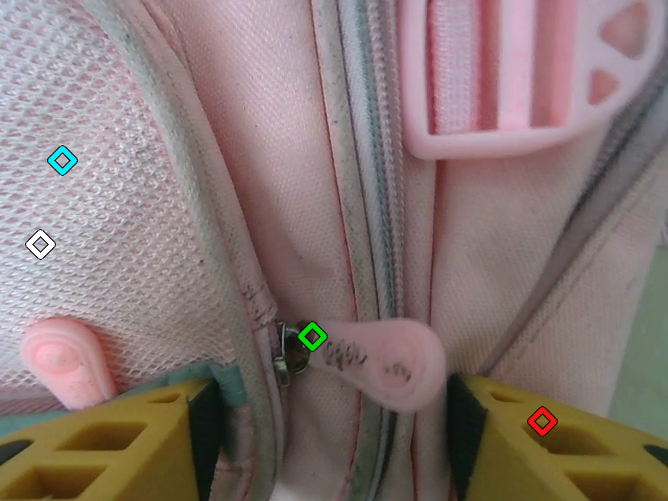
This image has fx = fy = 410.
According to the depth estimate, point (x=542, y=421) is 71 millimetres from the camera.
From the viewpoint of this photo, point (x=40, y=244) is 73 millimetres away.
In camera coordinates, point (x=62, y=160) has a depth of 70 millimetres.
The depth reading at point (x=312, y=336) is 89 millimetres.
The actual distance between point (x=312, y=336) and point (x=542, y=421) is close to 47 millimetres.
